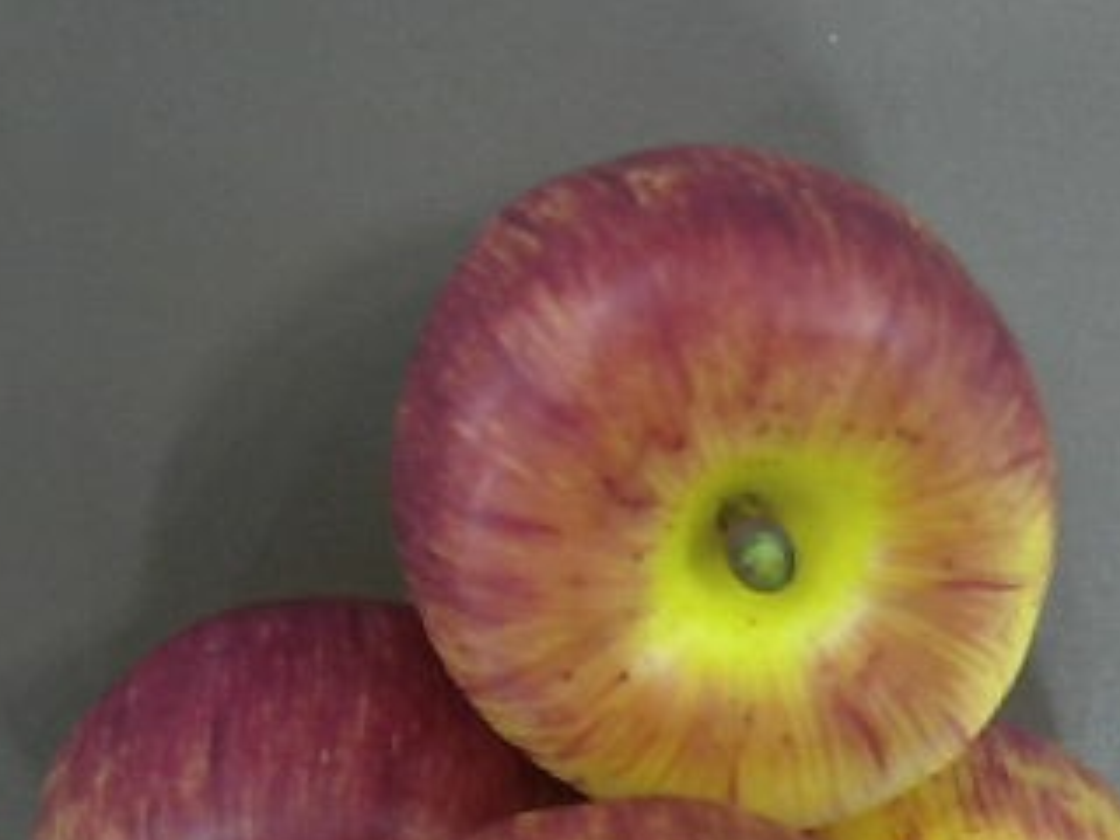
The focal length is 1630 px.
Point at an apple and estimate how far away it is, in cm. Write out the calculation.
Position in the image: (726, 467)
Edge pixels: (397, 433), (1052, 527)
Size in the image = sqrt((1052 - 397)^2 + (527 - 433)^2) = 662 px
True size: about 6.4 cm
Distance = focal length * true size / size in the image = 1630 * 6.4 / 662 = 15.8 cm
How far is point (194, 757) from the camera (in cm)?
17.0
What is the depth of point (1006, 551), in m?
0.154
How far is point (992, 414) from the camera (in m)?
0.153
